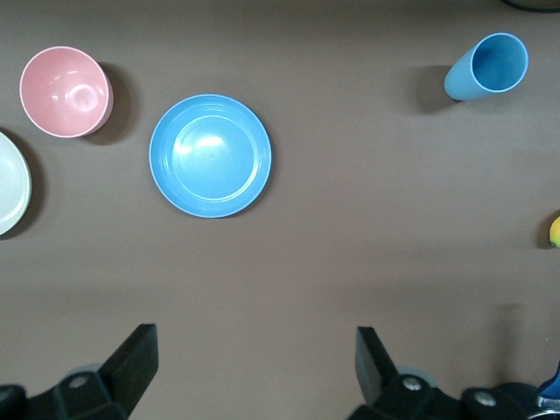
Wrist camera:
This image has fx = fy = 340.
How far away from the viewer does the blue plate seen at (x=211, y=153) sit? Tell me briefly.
22.2 in, roughly.
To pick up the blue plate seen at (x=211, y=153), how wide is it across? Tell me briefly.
Approximately 7.7 in.
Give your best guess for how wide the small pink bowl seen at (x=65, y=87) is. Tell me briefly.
Close to 5.5 in.
